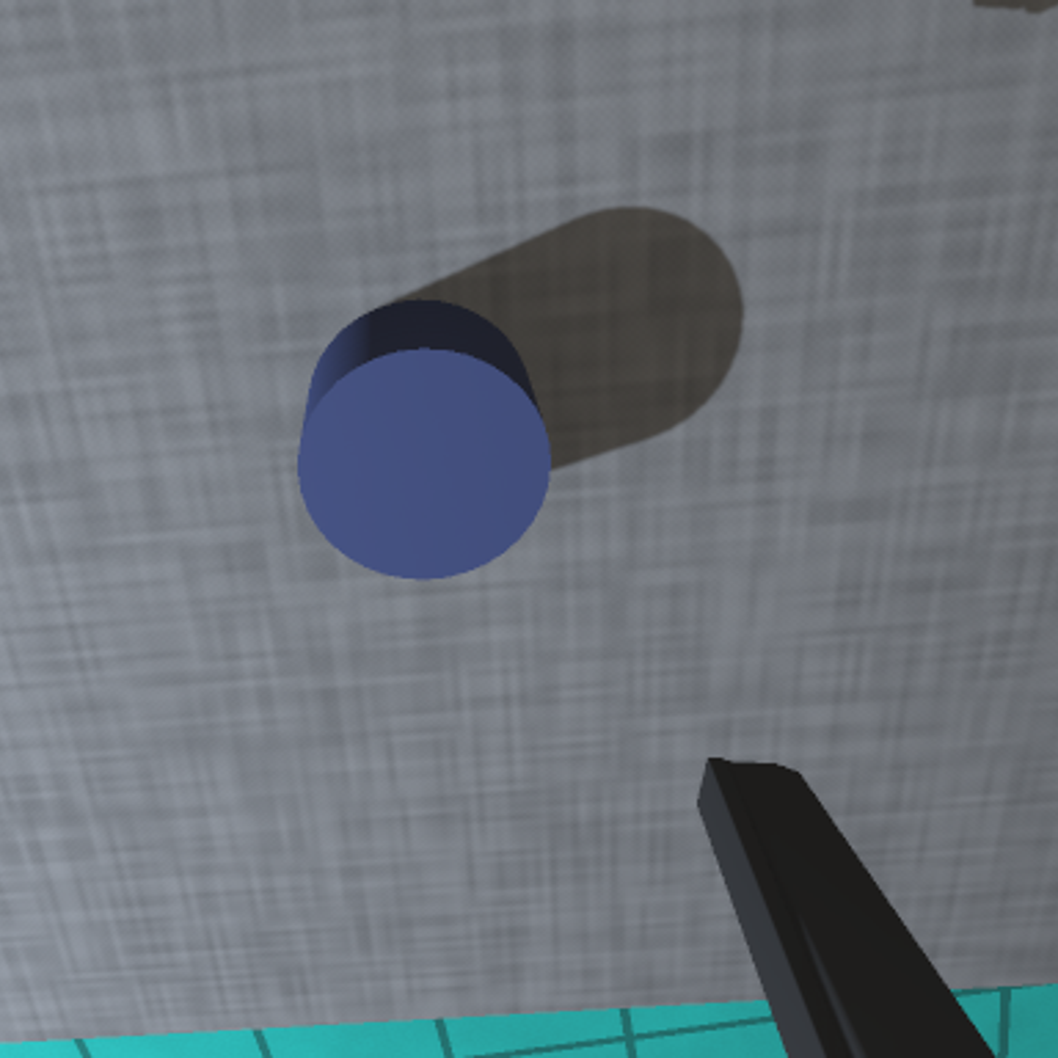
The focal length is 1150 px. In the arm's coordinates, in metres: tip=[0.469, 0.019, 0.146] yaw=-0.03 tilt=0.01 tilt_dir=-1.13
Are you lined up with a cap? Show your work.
Cap: at (422, 442)
Going straight down, the gripper lands at: (356, 467)
Gap right in the image ≈ 0.010 m
Gap up in the image ≈ 0.005 m
Image right, in the arm's axes = (cos(yaw), sin(yaw)) = (cos(-0.03), sin(-0.03)) = (1.000, -0.030)
Image up, in the arm's axes = (-sin(yaw), cos(yaw)) = (0.030, 1.000)
Move = gap right · image right + gap up · image up = 0.010 · (1.000, -0.030) + 0.005 · (0.030, 1.000) = (0.010, 0.005) m
Target = tip + move = (0.469, 0.019) + (0.010, 0.005) = (0.479, 0.024) m
Distance to move = √(0.010² + 0.005²) = 0.011 m
Lined up (within 0.02 m)? 0.011 < 0.02, so yes
